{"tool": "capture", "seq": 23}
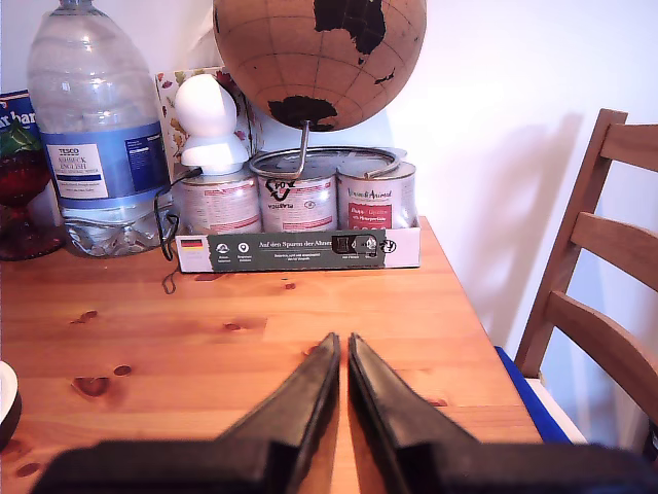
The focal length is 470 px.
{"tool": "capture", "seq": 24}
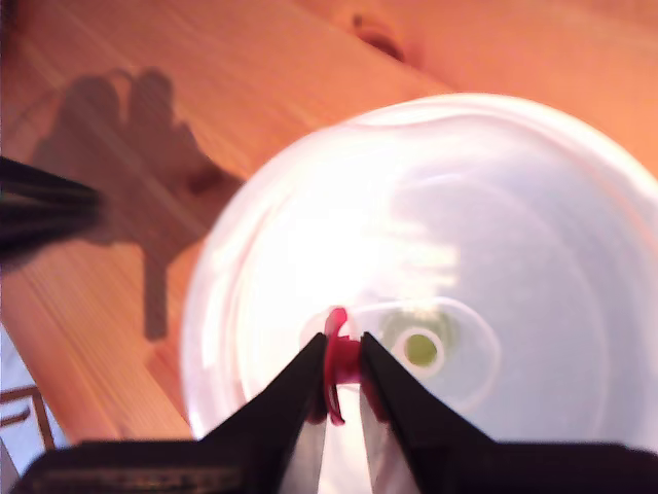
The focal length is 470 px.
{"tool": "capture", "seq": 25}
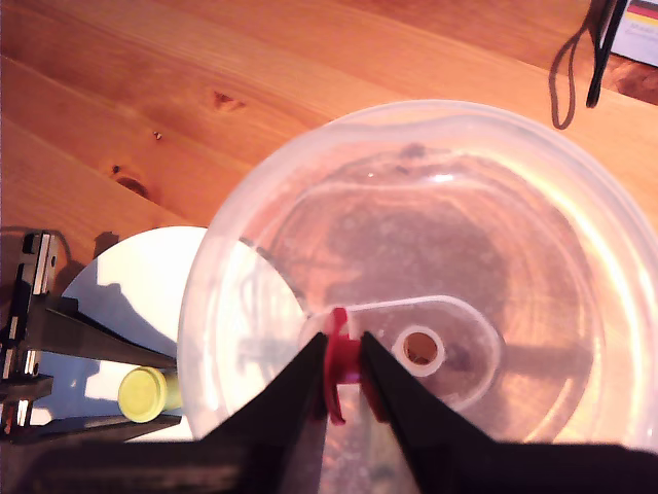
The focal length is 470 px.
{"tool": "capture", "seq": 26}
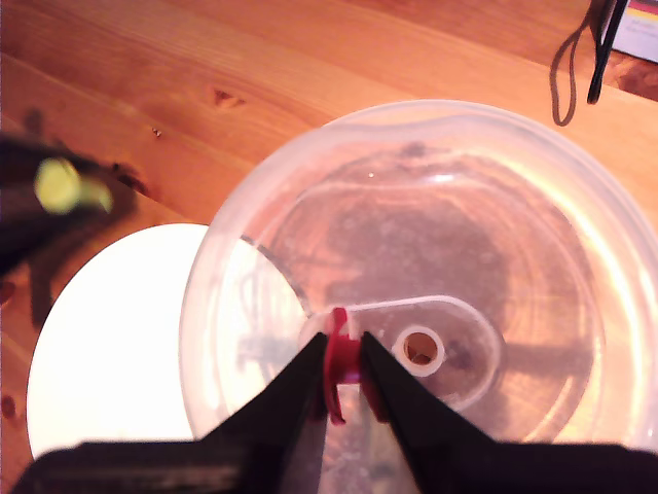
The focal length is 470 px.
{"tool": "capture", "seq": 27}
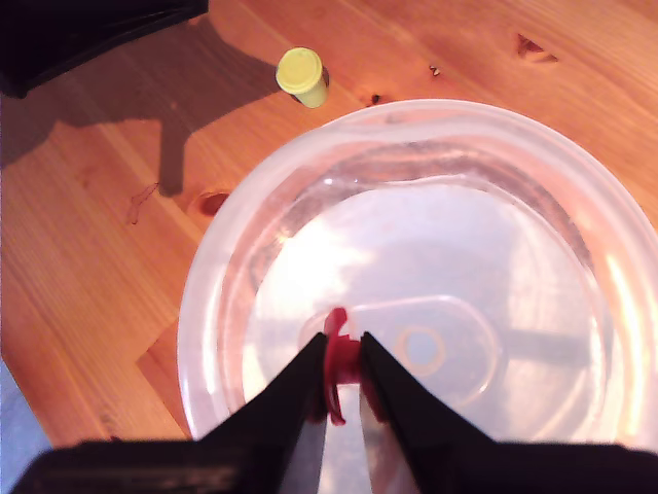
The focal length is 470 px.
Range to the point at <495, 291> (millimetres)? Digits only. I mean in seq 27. 193
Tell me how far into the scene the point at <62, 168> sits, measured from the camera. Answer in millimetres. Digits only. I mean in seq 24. 370
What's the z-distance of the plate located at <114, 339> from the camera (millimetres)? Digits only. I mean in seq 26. 317
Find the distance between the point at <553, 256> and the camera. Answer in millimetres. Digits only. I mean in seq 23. 682
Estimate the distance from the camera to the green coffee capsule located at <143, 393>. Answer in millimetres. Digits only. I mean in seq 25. 266
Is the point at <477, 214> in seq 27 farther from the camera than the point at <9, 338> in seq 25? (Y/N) N.
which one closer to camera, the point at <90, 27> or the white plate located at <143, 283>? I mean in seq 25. white plate located at <143, 283>
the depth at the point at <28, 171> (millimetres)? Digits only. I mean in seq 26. 289
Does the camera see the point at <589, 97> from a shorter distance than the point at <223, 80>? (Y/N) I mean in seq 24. Y.
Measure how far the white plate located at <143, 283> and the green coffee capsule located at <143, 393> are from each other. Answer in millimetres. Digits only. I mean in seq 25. 81
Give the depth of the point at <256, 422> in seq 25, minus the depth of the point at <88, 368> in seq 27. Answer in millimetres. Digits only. -252
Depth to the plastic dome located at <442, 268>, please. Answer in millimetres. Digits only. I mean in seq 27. 198
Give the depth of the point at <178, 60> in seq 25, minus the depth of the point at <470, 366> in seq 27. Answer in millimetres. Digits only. 168
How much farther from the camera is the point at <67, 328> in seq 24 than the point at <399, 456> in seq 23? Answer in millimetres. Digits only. 271
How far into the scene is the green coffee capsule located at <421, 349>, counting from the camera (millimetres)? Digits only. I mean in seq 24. 214
